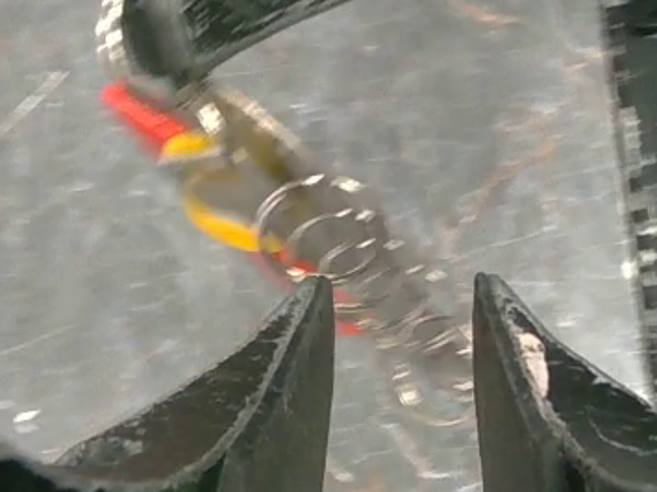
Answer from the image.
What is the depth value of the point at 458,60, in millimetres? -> Approx. 490 millimetres
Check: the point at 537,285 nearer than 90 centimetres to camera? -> Yes
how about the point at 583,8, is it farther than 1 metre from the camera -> No
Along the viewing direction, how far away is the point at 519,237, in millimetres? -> Approx. 429 millimetres
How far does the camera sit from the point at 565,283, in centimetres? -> Approx. 41.1 centimetres
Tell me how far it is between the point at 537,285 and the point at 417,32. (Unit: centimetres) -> Approx. 19.1 centimetres
